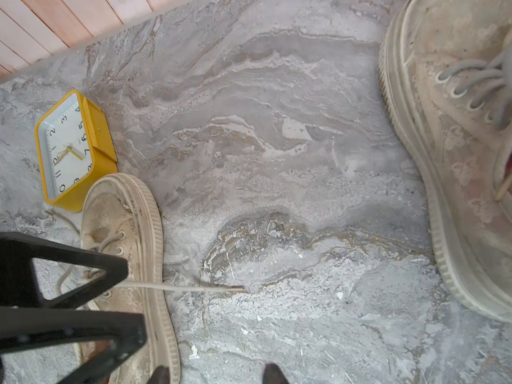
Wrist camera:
Rotate the picture 90 degrees anticlockwise: which edge, top or bottom, is the yellow clock now closer to?
Bottom
Gripper shoves the yellow clock sideways, camera view: which way does it go, left or right?
Left
